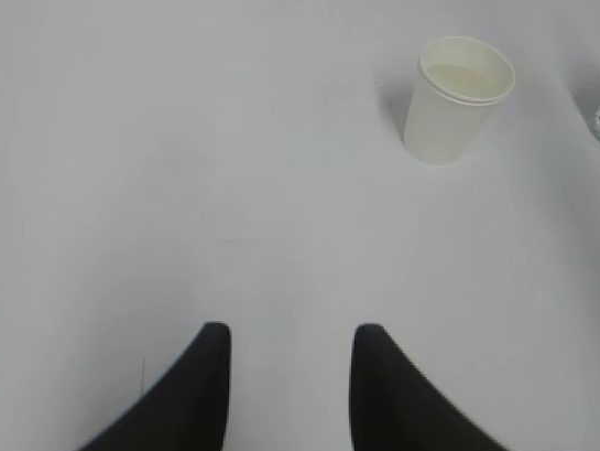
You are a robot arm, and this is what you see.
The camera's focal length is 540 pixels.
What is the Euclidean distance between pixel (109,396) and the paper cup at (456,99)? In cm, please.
roughly 30.3 cm
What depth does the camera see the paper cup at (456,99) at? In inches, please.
The paper cup at (456,99) sits about 15.4 in away.
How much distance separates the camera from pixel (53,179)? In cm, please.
The camera is 40.9 cm from pixel (53,179).
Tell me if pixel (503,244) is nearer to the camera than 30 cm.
No.
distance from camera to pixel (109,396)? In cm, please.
32.5 cm or so.
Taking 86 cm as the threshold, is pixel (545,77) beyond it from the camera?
No.
